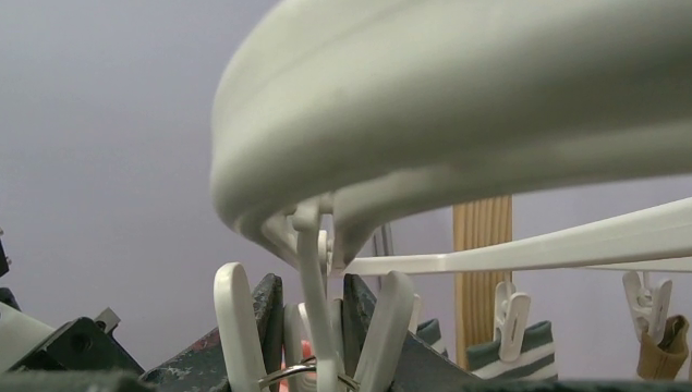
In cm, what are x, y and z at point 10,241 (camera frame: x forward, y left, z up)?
(68.0, 50.4, -6.8)

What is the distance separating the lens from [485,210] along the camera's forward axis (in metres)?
0.377

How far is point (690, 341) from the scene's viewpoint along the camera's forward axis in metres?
0.342

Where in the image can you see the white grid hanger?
(521,63)

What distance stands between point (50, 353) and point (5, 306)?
41mm

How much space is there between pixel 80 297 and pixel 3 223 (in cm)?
15.6

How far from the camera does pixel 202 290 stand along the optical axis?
0.807 meters

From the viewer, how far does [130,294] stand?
2.480 feet

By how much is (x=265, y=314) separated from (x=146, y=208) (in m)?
0.727

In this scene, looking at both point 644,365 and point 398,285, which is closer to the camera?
point 398,285

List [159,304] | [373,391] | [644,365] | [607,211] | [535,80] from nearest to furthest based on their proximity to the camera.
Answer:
[535,80]
[373,391]
[644,365]
[607,211]
[159,304]

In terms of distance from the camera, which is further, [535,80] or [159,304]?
[159,304]

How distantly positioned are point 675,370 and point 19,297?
2.659ft

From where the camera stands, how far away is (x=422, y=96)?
0.046 meters

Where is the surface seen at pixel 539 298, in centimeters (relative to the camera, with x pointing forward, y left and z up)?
(64.2, -26.3, -14.0)

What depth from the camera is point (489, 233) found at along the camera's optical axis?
1.233ft

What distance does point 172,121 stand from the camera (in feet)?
2.527

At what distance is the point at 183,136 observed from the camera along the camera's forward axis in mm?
780
